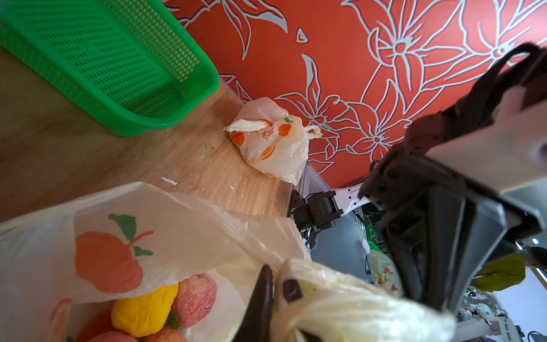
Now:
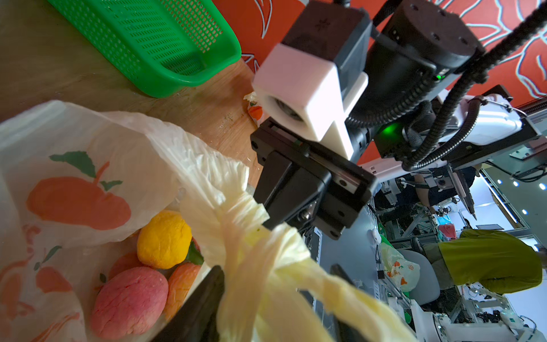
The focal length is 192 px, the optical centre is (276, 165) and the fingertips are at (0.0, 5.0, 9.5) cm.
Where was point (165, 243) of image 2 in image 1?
[144, 313]
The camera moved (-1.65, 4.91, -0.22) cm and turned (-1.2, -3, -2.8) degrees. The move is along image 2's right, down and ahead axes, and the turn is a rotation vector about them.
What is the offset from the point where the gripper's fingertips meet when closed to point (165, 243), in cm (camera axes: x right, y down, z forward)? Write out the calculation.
In image 1: (144, 313)
Lens distortion: small, but non-square pixels can throw off triangulation
Estimated depth ≈ 22.4 cm
Right of the camera ≈ -13.0 cm
Down from the camera ≈ 8.6 cm
From the fingertips = (right, down, depth) - fingertips = (-13.0, 8.6, 22.4) - (0.0, 5.0, 9.5) = (-13.0, 3.6, 12.9) cm
Would closing now pinch that exact spot? no
